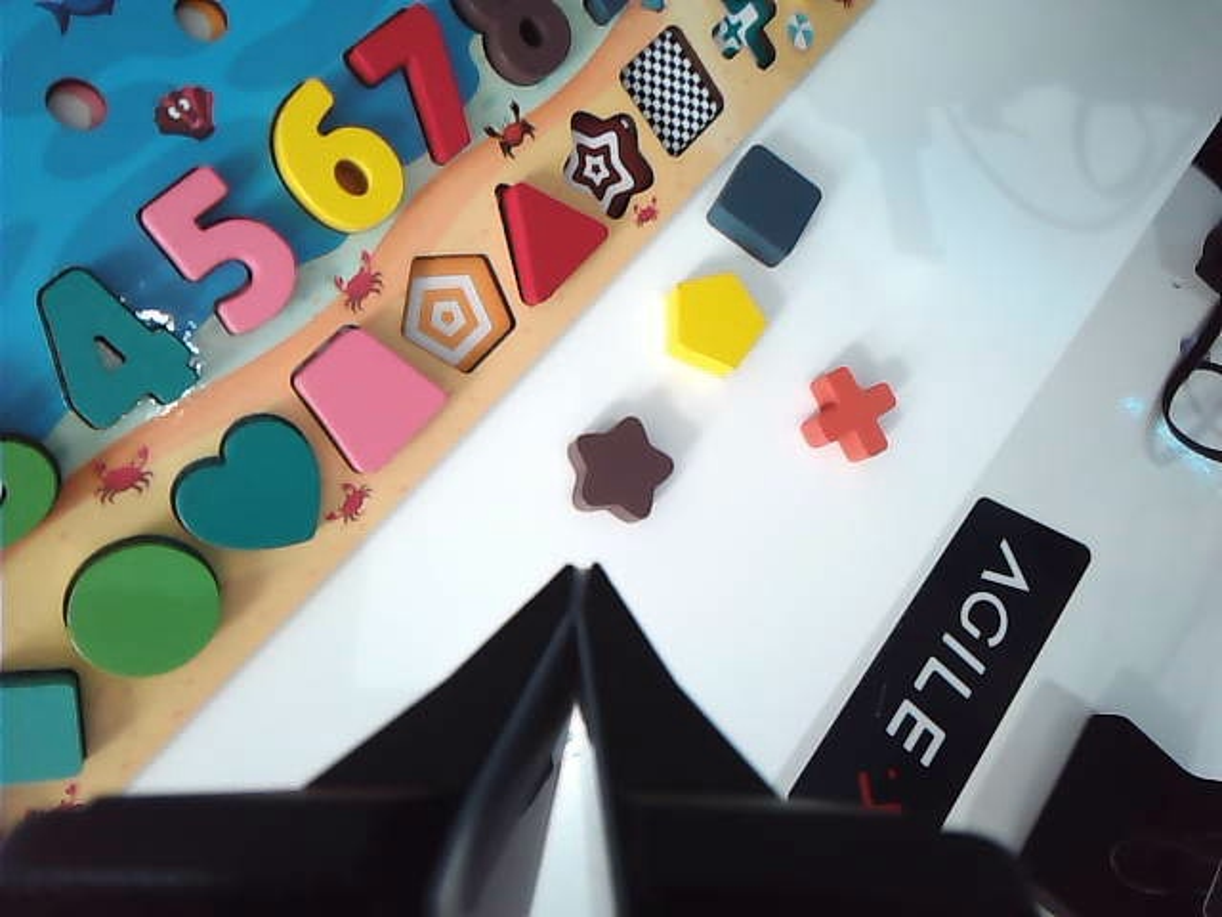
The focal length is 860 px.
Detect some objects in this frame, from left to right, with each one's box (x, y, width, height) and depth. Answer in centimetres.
1. green circle block: [0, 436, 59, 110]; 20.1 cm
2. wooden puzzle board: [2, 0, 865, 799]; 22.1 cm
3. green circle block: [65, 539, 156, 137]; 21.5 cm
4. pink number five: [139, 166, 157, 168]; 21.5 cm
5. teal heart block: [172, 415, 149, 135]; 22.9 cm
6. yellow number six: [271, 78, 134, 155]; 24.0 cm
7. pink trapezoid block: [292, 327, 155, 145]; 24.1 cm
8. red triangle block: [498, 183, 111, 123]; 26.6 cm
9. brown star block: [565, 111, 90, 109]; 28.5 cm
10. brown star block: [569, 416, 105, 106]; 27.4 cm
11. yellow pentagon block: [666, 273, 102, 103]; 29.4 cm
12. dark blue square block: [708, 145, 113, 122]; 30.6 cm
13. red cross block: [802, 367, 93, 95]; 30.4 cm

